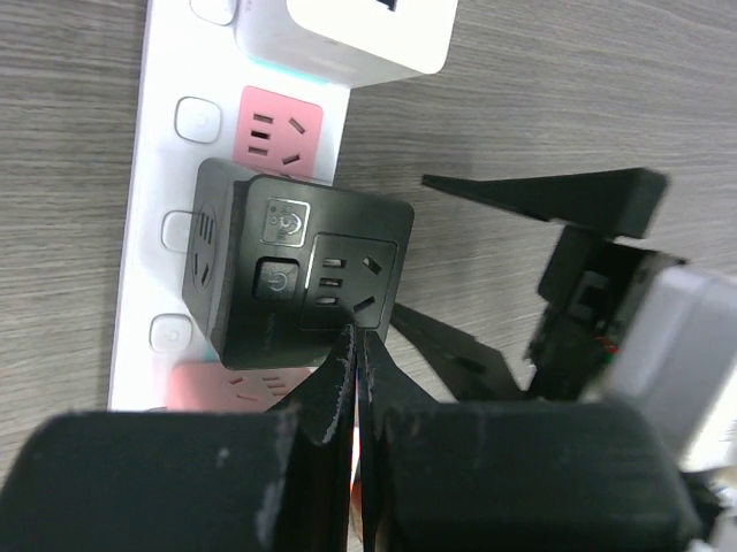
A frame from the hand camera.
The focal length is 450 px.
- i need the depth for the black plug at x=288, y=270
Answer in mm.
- The black plug at x=288, y=270 has a depth from the camera of 133 mm.
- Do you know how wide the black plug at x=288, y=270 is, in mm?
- The black plug at x=288, y=270 is roughly 76 mm across.
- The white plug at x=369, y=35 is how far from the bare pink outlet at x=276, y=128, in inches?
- The segment joining the bare pink outlet at x=276, y=128 and the white plug at x=369, y=35 has a length of 2.4 in.
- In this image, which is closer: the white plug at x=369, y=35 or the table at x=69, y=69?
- Depth-wise, of the white plug at x=369, y=35 and the table at x=69, y=69, the nearer is the white plug.
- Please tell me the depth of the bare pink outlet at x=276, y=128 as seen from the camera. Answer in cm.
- The depth of the bare pink outlet at x=276, y=128 is 17.8 cm.
